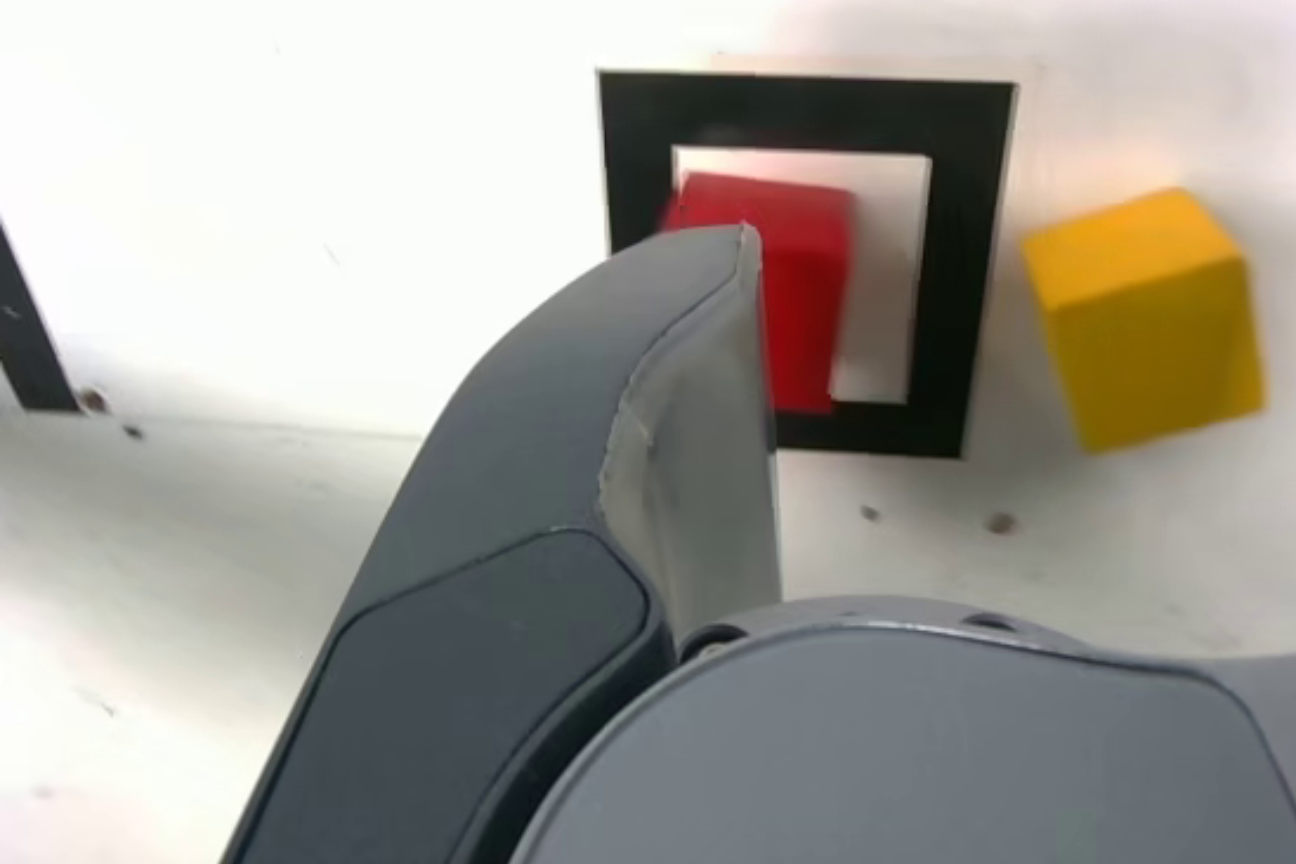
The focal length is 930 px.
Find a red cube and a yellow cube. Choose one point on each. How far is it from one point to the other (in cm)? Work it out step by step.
Red cube: at (801, 258), depth ≈ 19.2 cm
Yellow cube: at (1146, 322), depth ≈ 19.3 cm
Difference in the image plane ≈ 7.4 cm
Depth difference = 19.3 - 19.2 = 0.1 cm
Total distance = sqrt(difference in the image plane^2 + depth difference^2) = sqrt(7.4^2 + 0.1^2) = 7.4 cm
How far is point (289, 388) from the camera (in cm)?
26.9
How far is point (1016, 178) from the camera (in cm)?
22.0
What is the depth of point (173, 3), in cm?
21.8
